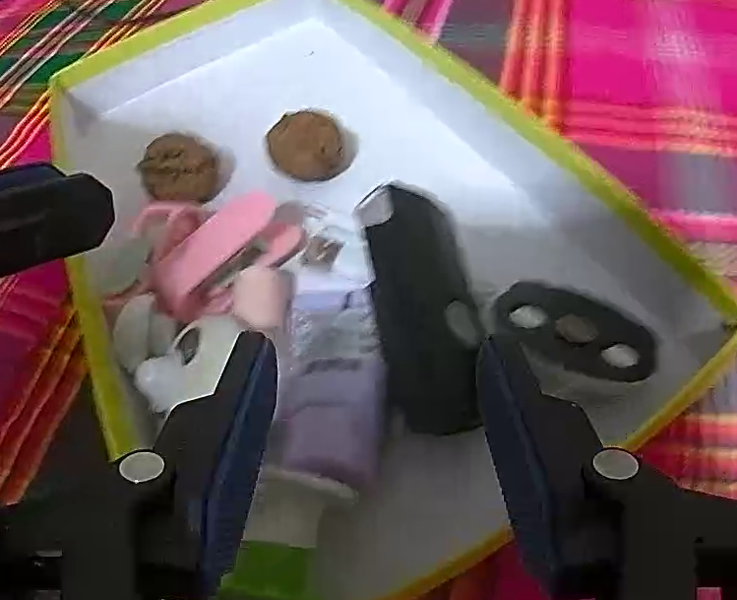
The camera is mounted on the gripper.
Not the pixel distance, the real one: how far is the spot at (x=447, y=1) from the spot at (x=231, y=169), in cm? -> Around 16.5 cm
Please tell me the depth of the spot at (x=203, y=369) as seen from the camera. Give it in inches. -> Around 6.1 in
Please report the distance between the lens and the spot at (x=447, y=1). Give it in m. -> Around 0.309 m
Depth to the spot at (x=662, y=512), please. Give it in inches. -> Around 2.8 in
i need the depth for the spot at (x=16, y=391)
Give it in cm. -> Around 19.4 cm
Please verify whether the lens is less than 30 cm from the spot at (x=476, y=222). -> Yep
